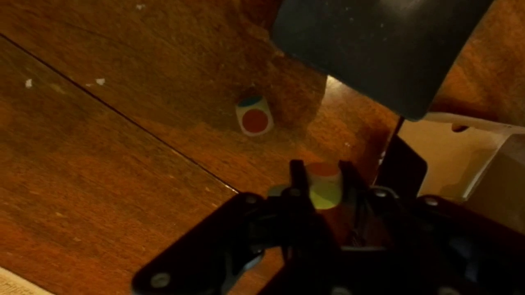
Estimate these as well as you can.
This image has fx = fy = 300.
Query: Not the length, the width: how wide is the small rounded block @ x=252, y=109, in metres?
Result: 0.019 metres
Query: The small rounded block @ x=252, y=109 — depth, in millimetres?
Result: 172 millimetres
